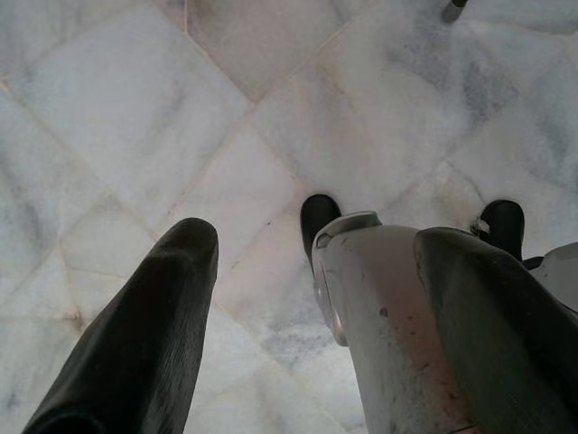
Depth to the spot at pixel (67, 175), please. ~63.5cm
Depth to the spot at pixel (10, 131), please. ~63.7cm
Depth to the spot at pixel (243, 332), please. ~63.9cm
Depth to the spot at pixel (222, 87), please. ~60.4cm
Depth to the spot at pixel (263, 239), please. ~62.1cm
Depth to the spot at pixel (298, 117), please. ~60.2cm
